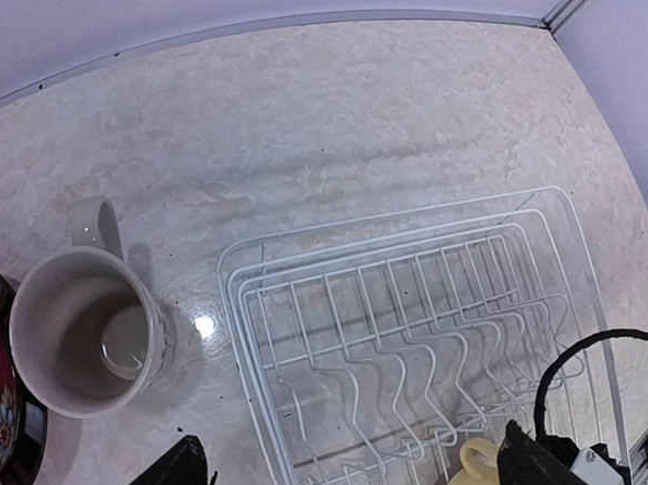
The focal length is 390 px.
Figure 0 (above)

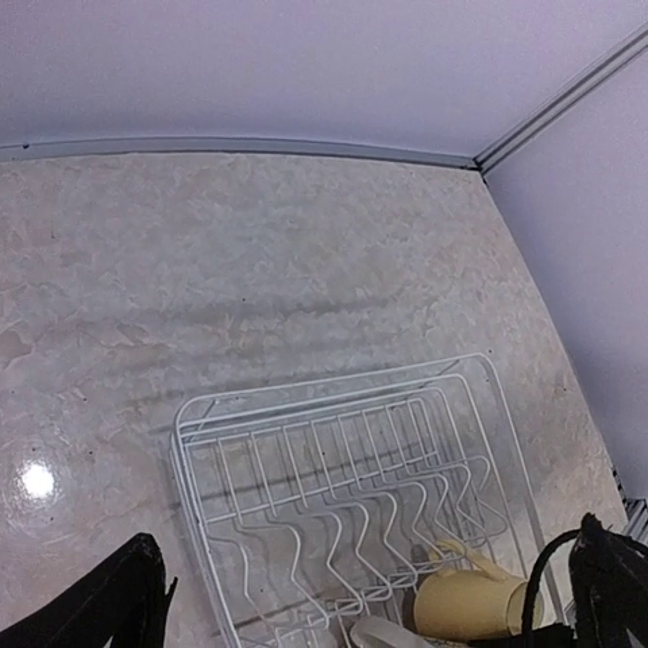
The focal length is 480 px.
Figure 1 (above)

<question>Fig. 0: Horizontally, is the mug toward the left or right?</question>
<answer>Left</answer>
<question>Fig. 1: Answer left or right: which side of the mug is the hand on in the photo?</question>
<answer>Left</answer>
